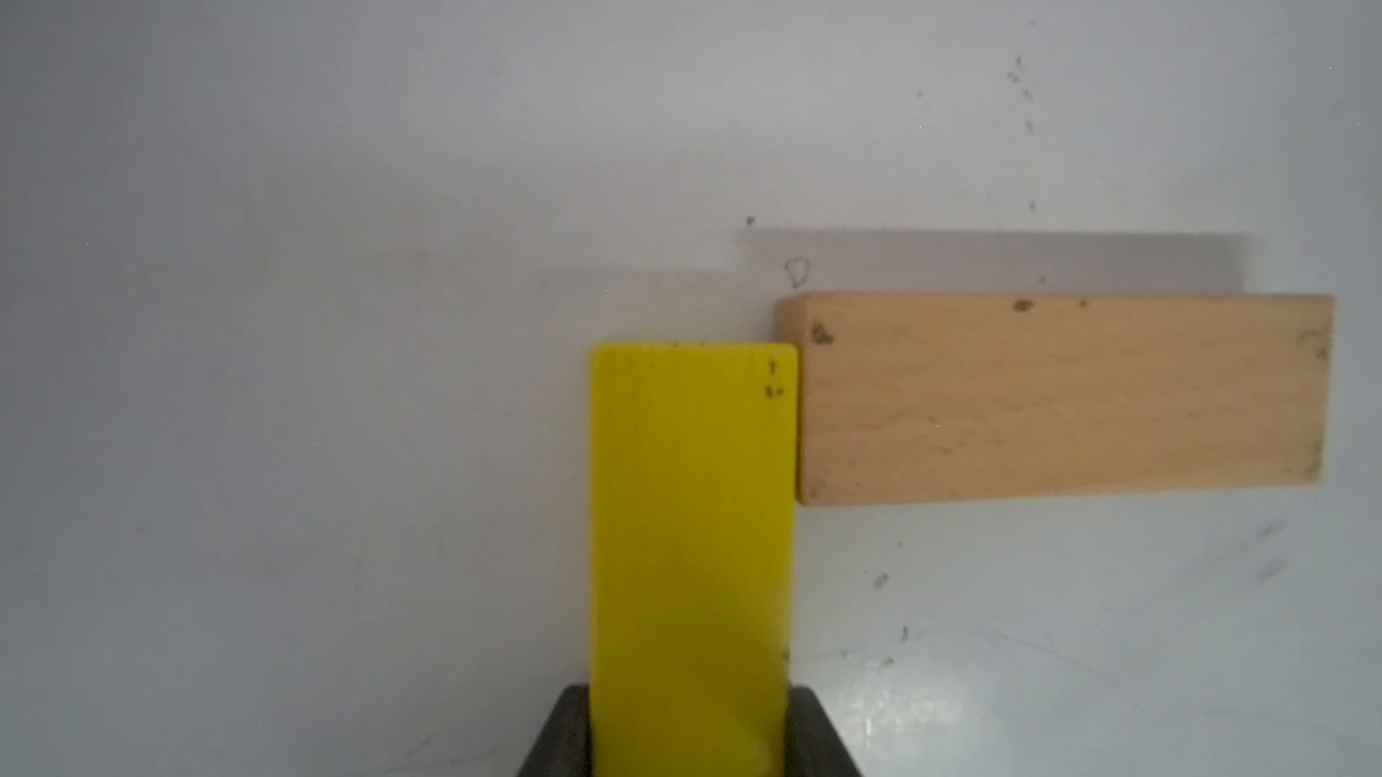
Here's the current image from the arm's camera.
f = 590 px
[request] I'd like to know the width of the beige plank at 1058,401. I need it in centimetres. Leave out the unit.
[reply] 2.8
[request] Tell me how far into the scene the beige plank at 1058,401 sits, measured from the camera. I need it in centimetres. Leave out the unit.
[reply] 8.8
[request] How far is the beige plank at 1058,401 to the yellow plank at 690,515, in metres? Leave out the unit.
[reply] 0.057
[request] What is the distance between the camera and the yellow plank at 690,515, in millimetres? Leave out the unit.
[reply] 79
